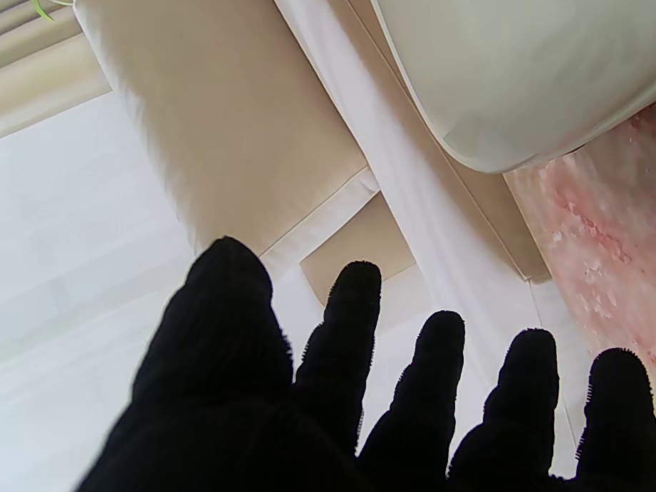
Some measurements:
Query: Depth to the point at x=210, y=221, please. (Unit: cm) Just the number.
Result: 47.8
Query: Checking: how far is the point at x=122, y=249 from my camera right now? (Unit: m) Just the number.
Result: 0.530
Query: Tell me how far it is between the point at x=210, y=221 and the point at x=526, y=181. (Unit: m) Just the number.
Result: 0.356
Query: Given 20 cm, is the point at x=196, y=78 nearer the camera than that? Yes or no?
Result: No.
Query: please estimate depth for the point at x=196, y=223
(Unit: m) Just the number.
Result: 0.480
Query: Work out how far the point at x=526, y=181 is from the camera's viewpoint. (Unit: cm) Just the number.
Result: 38.2
